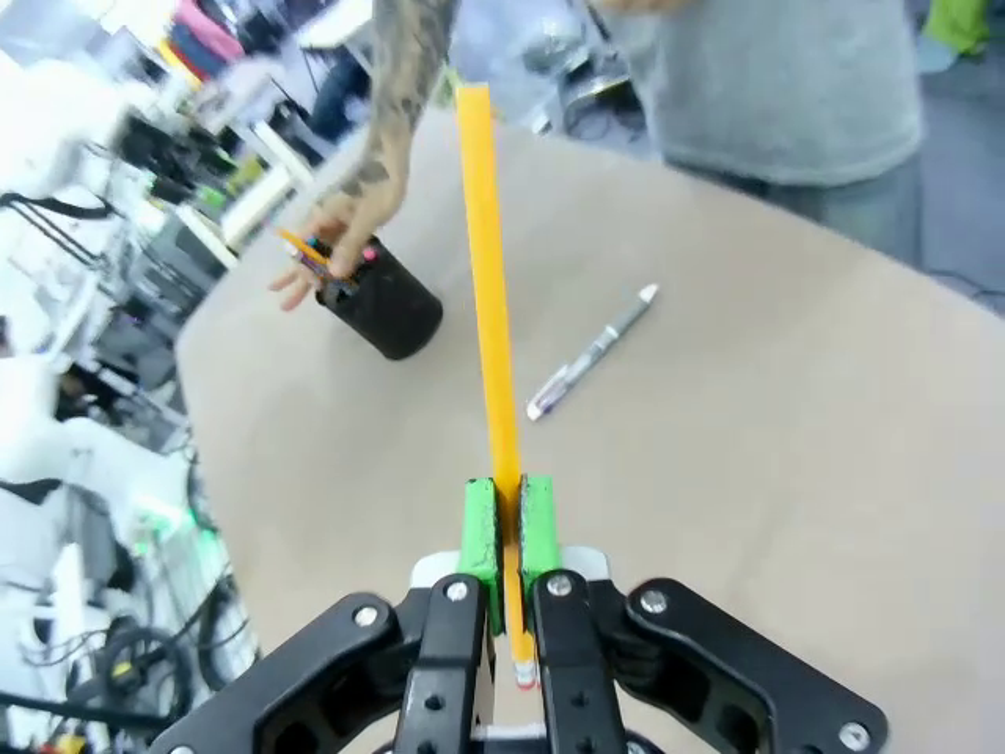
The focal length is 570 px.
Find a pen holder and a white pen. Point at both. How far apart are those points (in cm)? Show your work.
Pen holder: at (385, 305), depth ≈ 49.6 cm
White pen: at (567, 376), depth ≈ 43.3 cm
Gap in the image plane ≈ 16.6 cm
Depth gap = 49.6 − 43.3 = 6.3 cm
Total distance = √(gap in the image plane² + depth gap²) = √(16.6² + 6.3²) = 17.8 cm
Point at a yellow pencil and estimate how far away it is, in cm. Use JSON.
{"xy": [473, 98], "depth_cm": 10.8}
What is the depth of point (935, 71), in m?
1.355
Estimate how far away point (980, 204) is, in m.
1.130
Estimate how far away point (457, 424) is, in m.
0.476
